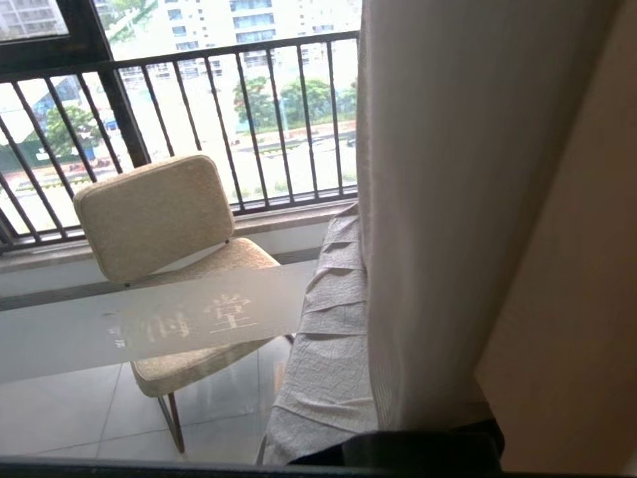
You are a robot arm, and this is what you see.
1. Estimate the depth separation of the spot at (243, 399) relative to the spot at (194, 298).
1.25 m
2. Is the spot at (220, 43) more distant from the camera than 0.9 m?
yep
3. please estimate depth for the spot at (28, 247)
1.94 m
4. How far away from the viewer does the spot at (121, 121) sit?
1.69 m
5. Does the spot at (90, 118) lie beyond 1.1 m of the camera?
yep
